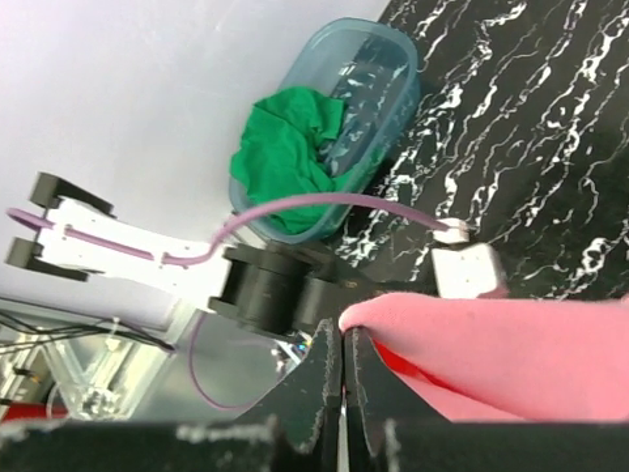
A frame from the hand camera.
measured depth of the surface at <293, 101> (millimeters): 879
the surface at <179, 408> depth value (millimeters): 911
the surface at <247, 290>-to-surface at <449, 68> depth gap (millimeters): 342
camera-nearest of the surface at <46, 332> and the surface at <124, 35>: surface at <124, 35>
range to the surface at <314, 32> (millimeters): 901
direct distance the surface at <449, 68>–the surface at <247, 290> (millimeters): 525
